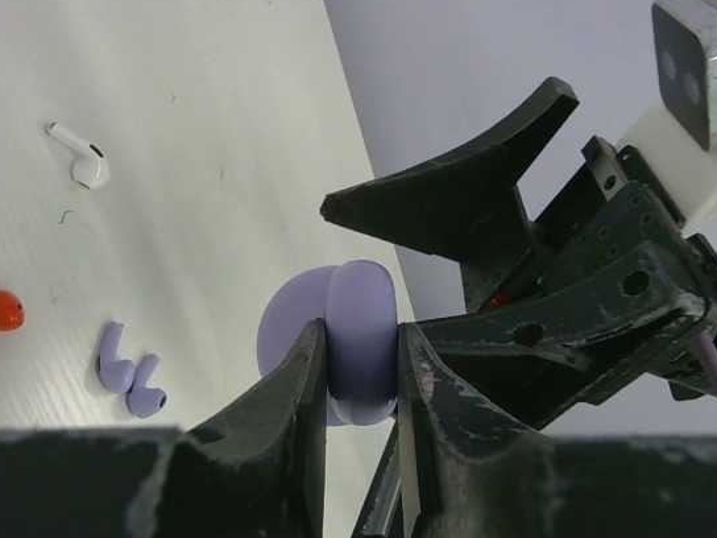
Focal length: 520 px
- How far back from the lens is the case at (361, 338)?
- About 135 mm.
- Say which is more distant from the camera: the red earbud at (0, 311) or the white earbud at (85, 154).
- The white earbud.
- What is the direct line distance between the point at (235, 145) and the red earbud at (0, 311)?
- About 225 mm.
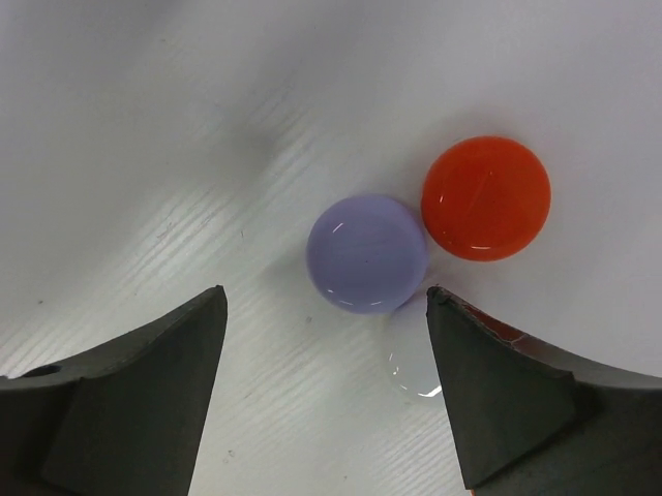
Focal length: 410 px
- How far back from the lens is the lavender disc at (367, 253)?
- About 156 mm.
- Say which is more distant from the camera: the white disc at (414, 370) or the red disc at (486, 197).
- The white disc.
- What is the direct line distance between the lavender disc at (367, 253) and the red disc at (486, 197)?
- About 49 mm.
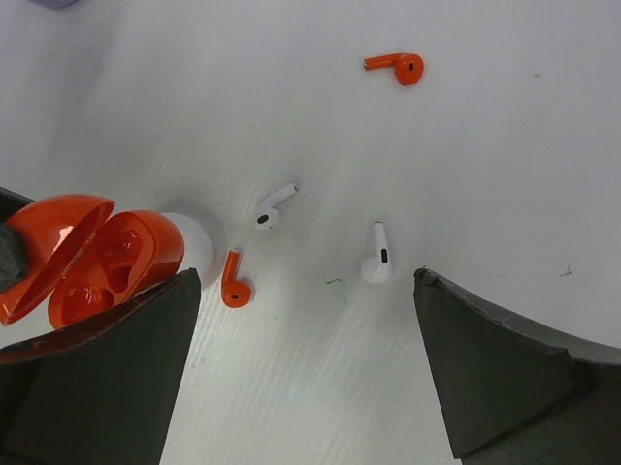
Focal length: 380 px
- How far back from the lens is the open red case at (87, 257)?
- About 118 mm.
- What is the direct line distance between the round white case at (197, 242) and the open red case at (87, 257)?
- About 86 mm.
